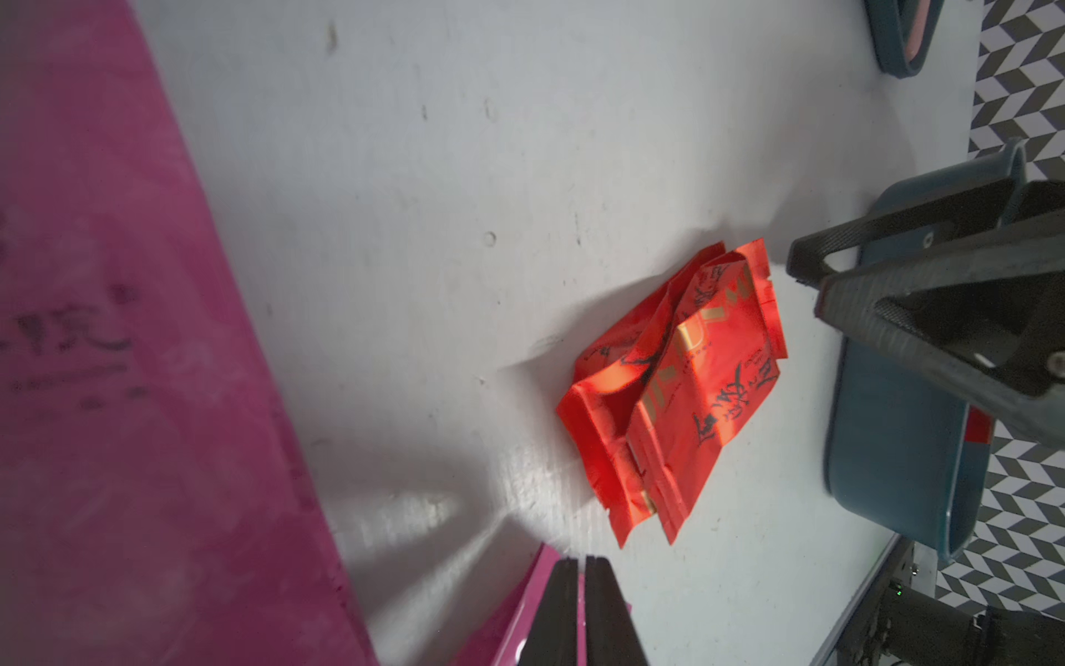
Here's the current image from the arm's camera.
**How long is the red bag seen at 674,378 at its longest point?**
~4 in.

**Depth comparison between the plain pink sachet seen at 168,551 and the red bag seen at 674,378: which is farther?**
The red bag.

